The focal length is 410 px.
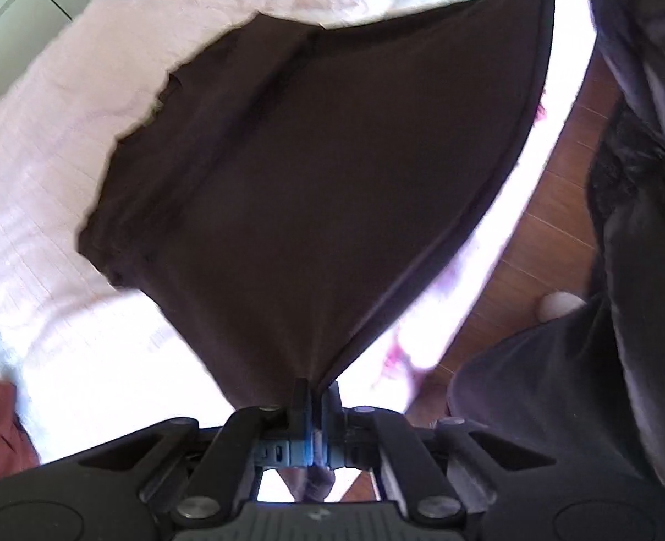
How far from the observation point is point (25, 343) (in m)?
0.551

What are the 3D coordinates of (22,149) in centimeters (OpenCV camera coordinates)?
(-79.8, -33.3, 80.3)

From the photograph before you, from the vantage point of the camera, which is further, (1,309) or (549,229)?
(549,229)

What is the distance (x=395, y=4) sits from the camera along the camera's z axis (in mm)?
549

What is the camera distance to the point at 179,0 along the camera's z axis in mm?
806

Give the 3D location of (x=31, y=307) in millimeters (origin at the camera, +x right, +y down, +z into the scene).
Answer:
(-528, 55, 573)

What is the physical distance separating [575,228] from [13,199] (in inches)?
50.64

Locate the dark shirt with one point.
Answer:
[326, 203]

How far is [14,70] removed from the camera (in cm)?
153.3

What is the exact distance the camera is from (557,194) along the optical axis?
32.69 inches

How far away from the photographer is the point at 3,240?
0.694 metres

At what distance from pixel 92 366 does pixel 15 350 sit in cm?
25.5

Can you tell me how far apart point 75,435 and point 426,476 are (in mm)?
569

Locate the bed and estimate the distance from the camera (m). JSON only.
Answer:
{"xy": [51, 121], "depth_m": 0.793}

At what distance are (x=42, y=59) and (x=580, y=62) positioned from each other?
1604 mm

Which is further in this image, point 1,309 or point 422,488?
point 1,309

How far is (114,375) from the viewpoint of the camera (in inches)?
18.15

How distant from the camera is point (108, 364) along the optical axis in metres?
0.470

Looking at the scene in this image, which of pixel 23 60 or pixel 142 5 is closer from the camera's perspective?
pixel 142 5
